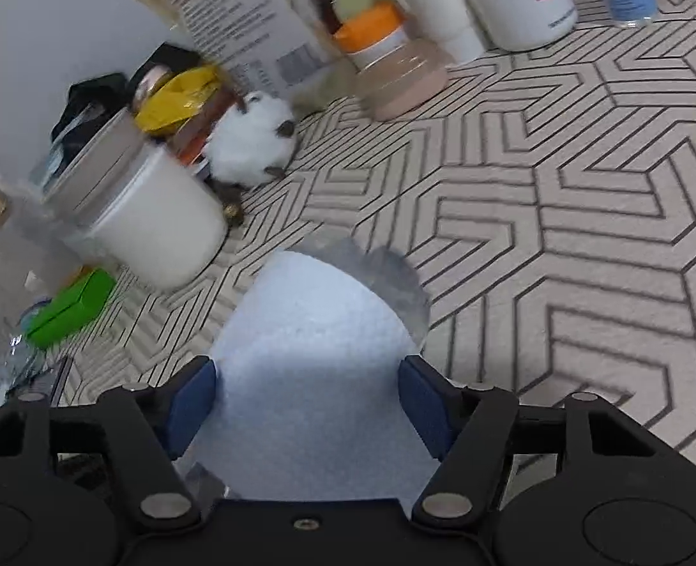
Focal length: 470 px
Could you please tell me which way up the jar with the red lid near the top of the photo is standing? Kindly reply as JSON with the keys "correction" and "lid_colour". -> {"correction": "The lid of the jar near the top is not red; it is orange.", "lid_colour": "orange"}
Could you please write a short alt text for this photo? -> A black gripper holds a pale cloth-like item above a patterned surface with various containers and small items behind it.
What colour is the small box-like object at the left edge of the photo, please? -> Bright green.
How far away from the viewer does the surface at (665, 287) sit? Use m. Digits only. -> 0.148
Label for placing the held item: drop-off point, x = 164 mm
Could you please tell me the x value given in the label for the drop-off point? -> The label gives the drop-off point's x value as 164 mm.
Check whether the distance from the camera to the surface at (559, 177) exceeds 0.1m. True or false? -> True.
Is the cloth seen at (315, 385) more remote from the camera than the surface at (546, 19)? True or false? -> False.
